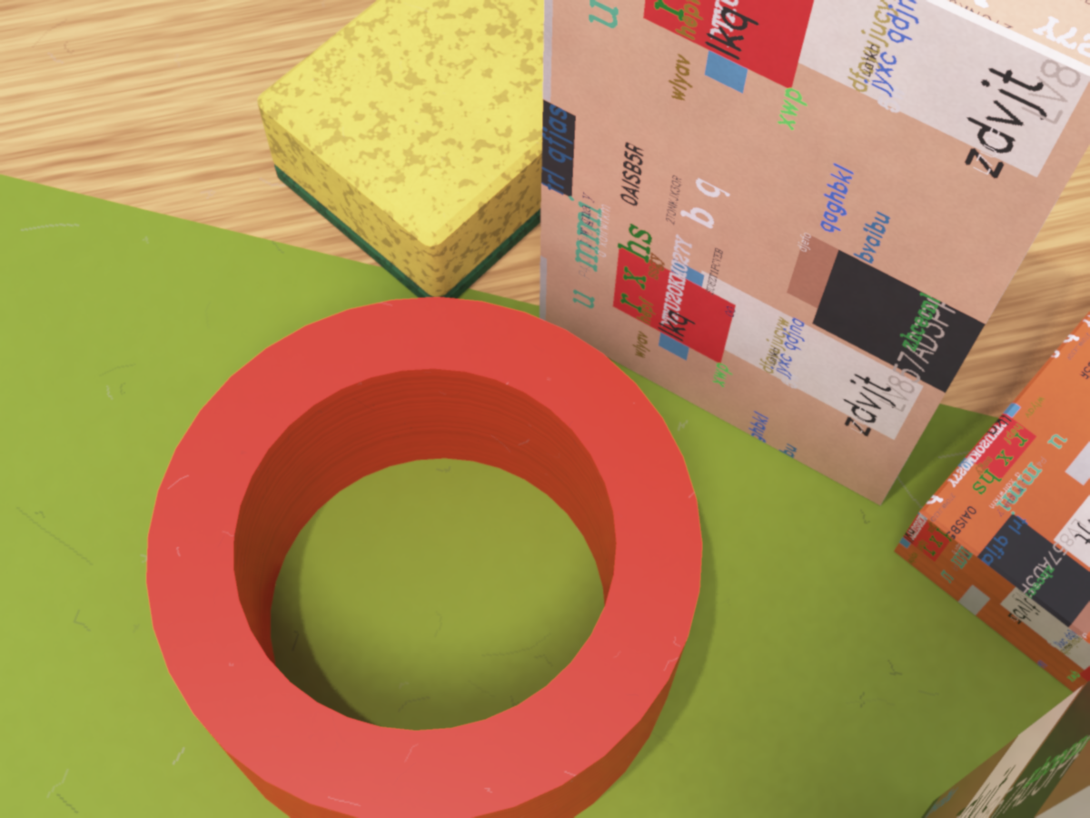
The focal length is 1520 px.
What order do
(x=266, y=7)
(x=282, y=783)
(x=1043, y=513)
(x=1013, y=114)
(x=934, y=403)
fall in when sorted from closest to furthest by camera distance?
(x=1013, y=114)
(x=282, y=783)
(x=934, y=403)
(x=1043, y=513)
(x=266, y=7)

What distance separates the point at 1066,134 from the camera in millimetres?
225

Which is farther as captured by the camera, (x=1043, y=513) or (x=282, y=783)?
(x=1043, y=513)

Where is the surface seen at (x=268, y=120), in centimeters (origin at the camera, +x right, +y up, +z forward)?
(-6.7, 7.0, 36.6)

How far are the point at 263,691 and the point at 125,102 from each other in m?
0.187

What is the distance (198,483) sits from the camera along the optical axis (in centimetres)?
30.6

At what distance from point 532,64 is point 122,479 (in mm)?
140

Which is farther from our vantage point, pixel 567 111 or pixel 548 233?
pixel 548 233

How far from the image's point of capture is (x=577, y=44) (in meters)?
0.274

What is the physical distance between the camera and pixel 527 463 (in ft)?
1.145

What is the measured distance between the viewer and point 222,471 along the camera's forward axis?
1.007 ft

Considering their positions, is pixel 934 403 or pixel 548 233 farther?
pixel 548 233

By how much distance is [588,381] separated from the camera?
0.316m

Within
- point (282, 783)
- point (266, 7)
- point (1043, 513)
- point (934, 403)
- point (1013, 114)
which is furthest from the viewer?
point (266, 7)

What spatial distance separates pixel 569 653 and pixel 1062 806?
0.172 metres

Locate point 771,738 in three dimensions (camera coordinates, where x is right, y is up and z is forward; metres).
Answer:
(0.050, -0.072, 0.334)

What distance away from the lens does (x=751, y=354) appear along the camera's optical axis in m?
0.331

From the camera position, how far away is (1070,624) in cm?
31.8

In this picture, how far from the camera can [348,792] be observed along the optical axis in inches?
11.04

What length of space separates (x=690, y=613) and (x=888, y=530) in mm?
79

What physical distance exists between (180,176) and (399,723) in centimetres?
15.6

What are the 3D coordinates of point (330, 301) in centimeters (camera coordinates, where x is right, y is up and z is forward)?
(-5.4, 2.7, 37.9)

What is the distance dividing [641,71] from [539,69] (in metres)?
0.102
